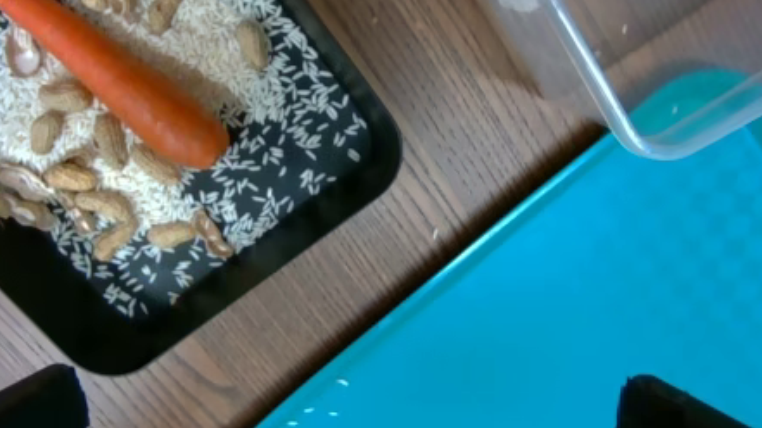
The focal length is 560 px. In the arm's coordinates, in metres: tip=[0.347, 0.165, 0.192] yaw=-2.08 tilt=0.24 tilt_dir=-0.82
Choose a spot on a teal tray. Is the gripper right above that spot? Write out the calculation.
Teal tray: pixel (693, 271)
Spot straight below the gripper: (321, 177)
Error right in the picture ≈ 0.206 m
Error up in the picture ≈ -0.053 m
Picture right, in the arm's axes = (cos(yaw), sin(yaw)) = (cos(-2.08), sin(-2.08)) = (-0.487, -0.873)
Picture up, in the arm's axes = (-sin(yaw), cos(yaw)) = (0.873, -0.487)
Move = error right × picture right + error up × picture up = 0.206 × (-0.487, -0.873) + (-0.053) × (0.873, -0.487) = (-0.147, -0.154) m
Goal = tip + move = (0.347, 0.165) + (-0.147, -0.154) = (0.200, 0.011) m
Distance to move = √((-0.147)² + (-0.154)²) = 0.213 m
Lined up (within 0.02 m)? 0.213 ≥ 0.02, so no
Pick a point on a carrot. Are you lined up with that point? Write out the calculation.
Carrot: pixel (156, 109)
Spot straight below the gripper: (321, 177)
Error right in the picture ≈ -0.074 m
Error up in the picture ≈ 0.036 m
Picture right, in the arm's axes = (cos(yaw), sin(yaw)) = (cos(-2.08), sin(-2.08)) = (-0.487, -0.873)
Picture up, in the arm's axes = (-sin(yaw), cos(yaw)) = (0.873, -0.487)
Move = error right × picture right + error up × picture up = -0.074 × (-0.487, -0.873) + 0.036 × (0.873, -0.487) = (0.067, 0.047) m
Goal = tip + move = (0.347, 0.165) + (0.067, 0.047) = (0.414, 0.212) m
Distance to move = √(0.067² + 0.047²) = 0.082 m
Lined up (within 0.02 m)? 0.082 ≥ 0.02, so no
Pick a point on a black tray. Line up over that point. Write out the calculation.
Black tray: pixel (111, 342)
Spot straight below the gripper: (321, 177)
Error right in the picture ≈ -0.107 m
Error up in the picture ≈ -0.083 m
Picture right, in the arm's axes = (cos(yaw), sin(yaw)) = (cos(-2.08), sin(-2.08)) = (-0.487, -0.873)
Picture up, in the arm's axes = (-sin(yaw), cos(yaw)) = (0.873, -0.487)
Move = error right × picture right + error up × picture up = -0.107 × (-0.487, -0.873) + (-0.083) × (0.873, -0.487) = (-0.020, 0.134) m
Goal = tip + move = (0.347, 0.165) + (-0.020, 0.134) = (0.327, 0.299) m
Distance to move = √((-0.020)² + 0.134²) = 0.135 m
Lined up before the move (within 0.02 m)? 0.135 ≥ 0.02, so no
